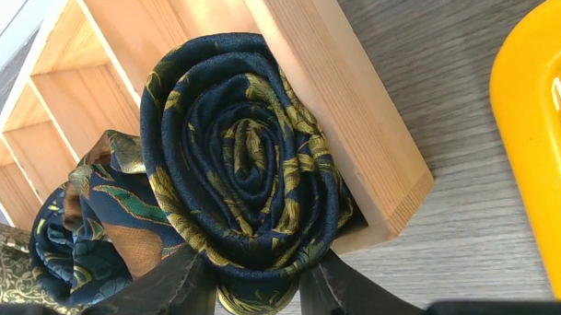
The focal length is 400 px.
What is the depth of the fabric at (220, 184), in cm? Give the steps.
True span ≈ 5.5 cm
Edge pixels: (168, 218), (317, 123)
Apparent span = √((317 - 168)² + (218 - 123)²) = 177 px
Depth = focal length · true span / apparent span = 400 · 5.5 / 177 = 12.4 cm
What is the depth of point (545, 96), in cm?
8.7
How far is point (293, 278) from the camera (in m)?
0.119
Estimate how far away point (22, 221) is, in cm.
32.5
